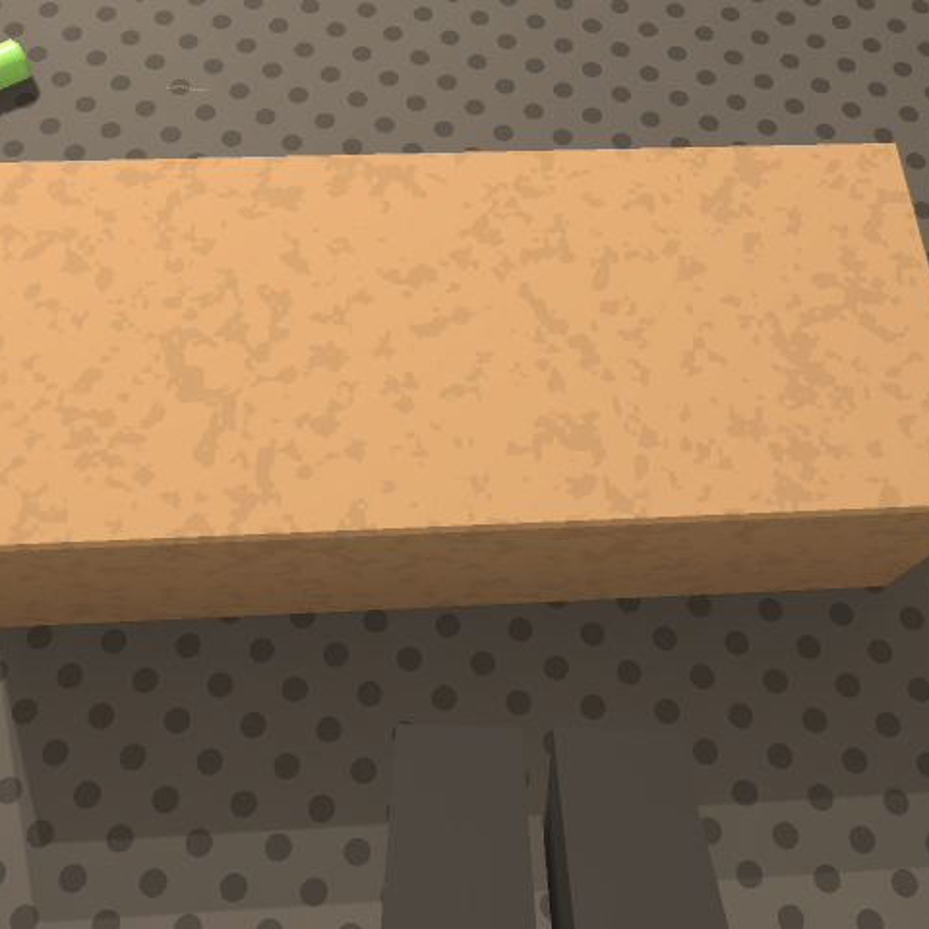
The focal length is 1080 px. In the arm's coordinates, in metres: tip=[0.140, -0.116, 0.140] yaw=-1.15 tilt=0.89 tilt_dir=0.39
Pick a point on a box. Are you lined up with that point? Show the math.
Box: pixel (430, 382)
Spot straight below the gripper: (480, 832)
Offset right in the image ≈ -0.012 m
Offset up in the image ≈ 0.066 m
Image right, in the arm's axes = (cos(yaw), sin(yaw)) = (cos(-1.15), sin(-1.15)) = (0.408, -0.913)
Image up, in the arm's axes = (-sin(yaw), cos(yaw)) = (0.913, 0.408)
Move = offset right × image right + offset up × image up = -0.012 × (0.408, -0.913) + 0.066 × (0.913, 0.408) = (0.055, 0.038) m
Goal = tip + move = (0.140, -0.116) + (0.055, 0.038) = (0.195, -0.078) m
Distance to move = √(0.055² + 0.038²) = 0.067 m
Lined up (within 0.02 m)? 0.067 ≥ 0.02, so no
